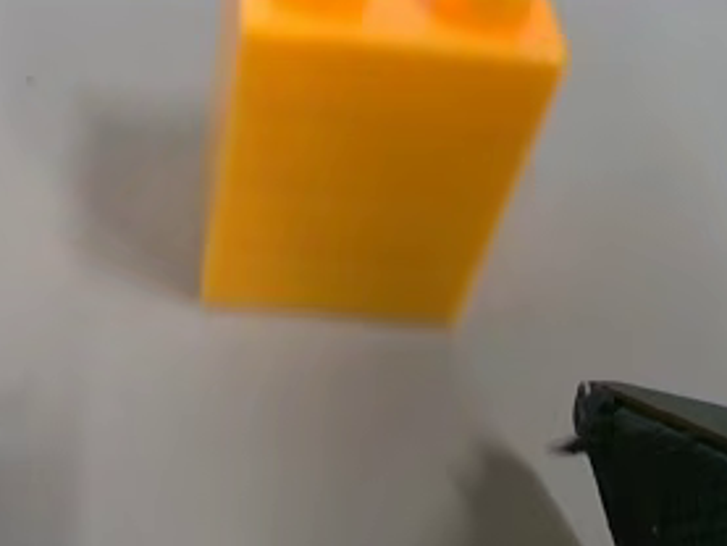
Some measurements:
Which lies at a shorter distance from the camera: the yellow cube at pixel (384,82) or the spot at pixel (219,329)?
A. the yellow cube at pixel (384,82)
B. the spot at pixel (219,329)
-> A. the yellow cube at pixel (384,82)
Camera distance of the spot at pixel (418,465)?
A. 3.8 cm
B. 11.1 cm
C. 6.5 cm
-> B. 11.1 cm
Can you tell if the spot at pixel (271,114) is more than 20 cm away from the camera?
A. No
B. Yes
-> A. No
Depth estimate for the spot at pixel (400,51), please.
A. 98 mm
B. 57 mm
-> A. 98 mm
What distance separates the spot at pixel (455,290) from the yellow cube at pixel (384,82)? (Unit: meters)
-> 0.030 m
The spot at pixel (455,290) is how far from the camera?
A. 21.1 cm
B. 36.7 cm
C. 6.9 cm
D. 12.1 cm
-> D. 12.1 cm
